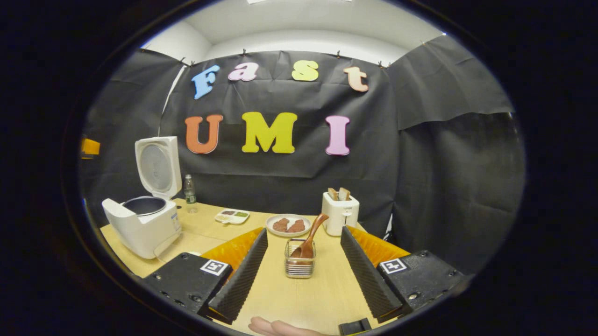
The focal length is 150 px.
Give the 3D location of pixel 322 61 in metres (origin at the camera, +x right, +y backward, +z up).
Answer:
(0.185, -0.940, 1.046)

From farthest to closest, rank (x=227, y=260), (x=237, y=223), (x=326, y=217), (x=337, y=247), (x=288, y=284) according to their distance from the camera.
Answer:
(x=237, y=223)
(x=337, y=247)
(x=326, y=217)
(x=288, y=284)
(x=227, y=260)

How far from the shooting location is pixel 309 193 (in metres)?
0.982

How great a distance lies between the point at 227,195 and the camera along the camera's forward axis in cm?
94.8

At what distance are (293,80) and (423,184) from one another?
3.971ft

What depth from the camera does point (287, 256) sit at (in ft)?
1.049

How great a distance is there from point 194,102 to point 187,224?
936 mm

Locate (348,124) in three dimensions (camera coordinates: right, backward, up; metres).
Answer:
(0.328, -0.960, 0.361)

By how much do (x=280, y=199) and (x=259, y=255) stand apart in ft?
2.907

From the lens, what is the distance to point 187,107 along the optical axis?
2.569ft

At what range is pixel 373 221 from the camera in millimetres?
1001

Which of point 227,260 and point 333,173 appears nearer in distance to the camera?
point 227,260

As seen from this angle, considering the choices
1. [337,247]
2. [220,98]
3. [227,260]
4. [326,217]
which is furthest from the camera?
[220,98]

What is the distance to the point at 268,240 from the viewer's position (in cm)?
50.8

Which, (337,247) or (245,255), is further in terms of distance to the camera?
(337,247)

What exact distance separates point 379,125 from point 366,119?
11.4cm

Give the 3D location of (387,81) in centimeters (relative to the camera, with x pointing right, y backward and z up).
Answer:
(77.6, -95.4, 90.9)

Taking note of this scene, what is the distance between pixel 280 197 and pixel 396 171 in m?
0.871

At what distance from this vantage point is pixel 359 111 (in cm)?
95.2

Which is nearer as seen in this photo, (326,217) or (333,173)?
(326,217)

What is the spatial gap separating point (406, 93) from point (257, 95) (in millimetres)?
1129

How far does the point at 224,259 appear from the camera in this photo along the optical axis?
77 mm

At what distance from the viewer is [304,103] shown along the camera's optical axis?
945mm
